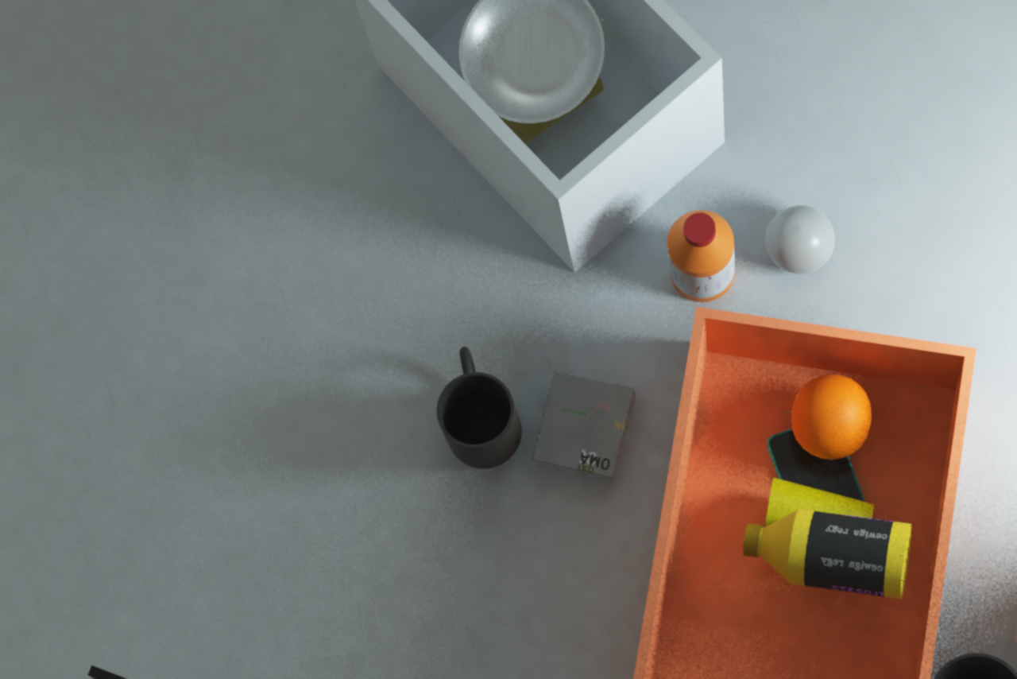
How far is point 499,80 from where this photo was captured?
252.1 cm

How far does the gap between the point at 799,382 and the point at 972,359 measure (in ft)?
0.639

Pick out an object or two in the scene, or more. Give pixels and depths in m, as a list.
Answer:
- bowl (531, 56): 2.519 m
- ball (800, 239): 2.532 m

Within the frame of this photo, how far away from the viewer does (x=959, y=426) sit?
241.2 cm

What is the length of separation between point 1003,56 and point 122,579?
100.8 cm

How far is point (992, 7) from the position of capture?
2649mm

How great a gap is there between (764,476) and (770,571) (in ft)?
0.302

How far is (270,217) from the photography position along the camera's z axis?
2657 millimetres

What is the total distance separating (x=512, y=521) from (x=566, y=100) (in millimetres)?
407

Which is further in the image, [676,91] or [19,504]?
[19,504]

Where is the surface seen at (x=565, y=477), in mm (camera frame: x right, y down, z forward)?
(55, 133, 2555)

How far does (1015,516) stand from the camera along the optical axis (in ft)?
8.220

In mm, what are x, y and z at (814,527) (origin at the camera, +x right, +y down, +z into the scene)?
(277, 170, 2395)

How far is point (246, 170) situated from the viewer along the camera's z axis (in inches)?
105.24

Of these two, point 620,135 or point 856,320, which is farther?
point 856,320

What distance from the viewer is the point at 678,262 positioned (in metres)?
2.504

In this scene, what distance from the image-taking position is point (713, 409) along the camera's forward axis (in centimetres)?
255.8
